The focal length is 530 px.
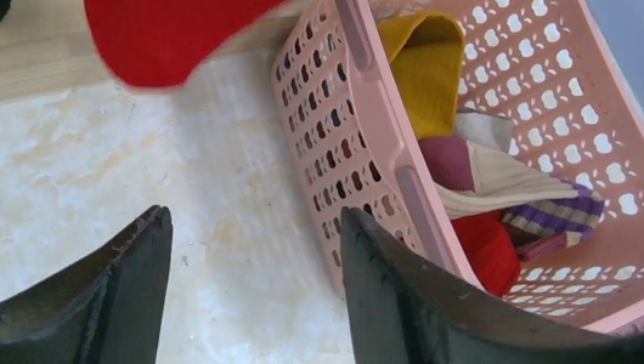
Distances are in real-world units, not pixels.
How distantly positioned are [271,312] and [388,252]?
304mm

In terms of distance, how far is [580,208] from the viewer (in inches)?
15.55

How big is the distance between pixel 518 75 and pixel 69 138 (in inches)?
13.71

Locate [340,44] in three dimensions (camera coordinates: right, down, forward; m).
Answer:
(0.011, -0.086, 0.328)

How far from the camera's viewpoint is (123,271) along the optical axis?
0.095 meters

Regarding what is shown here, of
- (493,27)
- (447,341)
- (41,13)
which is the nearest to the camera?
(447,341)

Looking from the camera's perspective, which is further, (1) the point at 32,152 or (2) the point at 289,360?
(2) the point at 289,360

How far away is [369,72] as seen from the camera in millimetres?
292

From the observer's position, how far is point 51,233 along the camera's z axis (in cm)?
34.0

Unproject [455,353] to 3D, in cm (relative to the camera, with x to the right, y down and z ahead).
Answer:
(1.6, 2.1, 6.9)

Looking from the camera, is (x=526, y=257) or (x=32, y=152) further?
(x=526, y=257)

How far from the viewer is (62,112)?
1.189 ft

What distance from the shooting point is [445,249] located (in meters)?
0.274

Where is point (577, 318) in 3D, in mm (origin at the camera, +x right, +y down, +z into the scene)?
(141, 76, 316)

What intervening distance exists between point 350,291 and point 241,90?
326 mm

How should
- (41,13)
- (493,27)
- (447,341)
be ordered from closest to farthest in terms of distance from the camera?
(447,341)
(41,13)
(493,27)

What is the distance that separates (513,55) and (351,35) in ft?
0.634

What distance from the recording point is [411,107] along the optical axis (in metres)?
0.422

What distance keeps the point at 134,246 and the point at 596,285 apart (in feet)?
1.110

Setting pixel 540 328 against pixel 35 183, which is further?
pixel 35 183

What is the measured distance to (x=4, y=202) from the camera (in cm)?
33.0

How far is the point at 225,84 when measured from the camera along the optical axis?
43.1 cm

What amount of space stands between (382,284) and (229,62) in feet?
1.200
